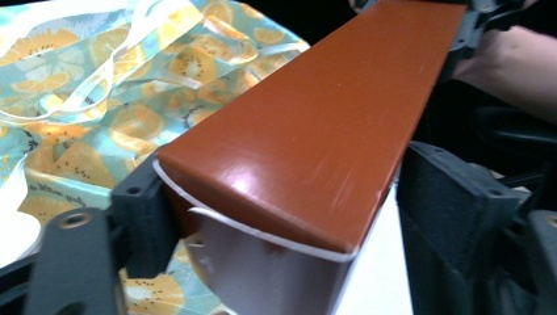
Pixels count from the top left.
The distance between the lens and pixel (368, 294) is 183 millimetres.
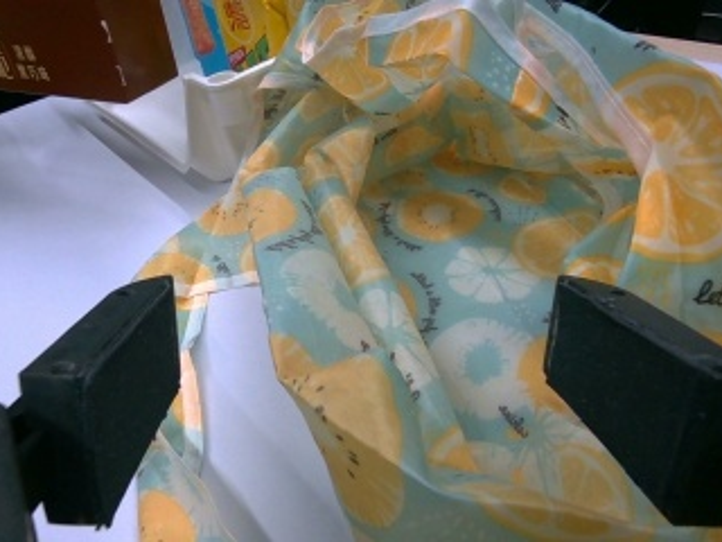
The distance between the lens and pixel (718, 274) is 122 millimetres.
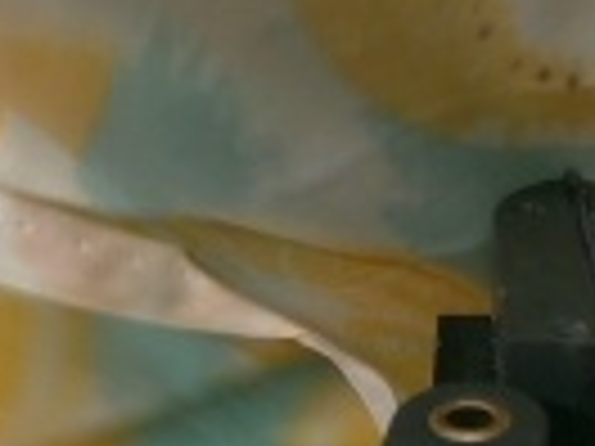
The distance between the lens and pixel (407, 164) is 136 millimetres.
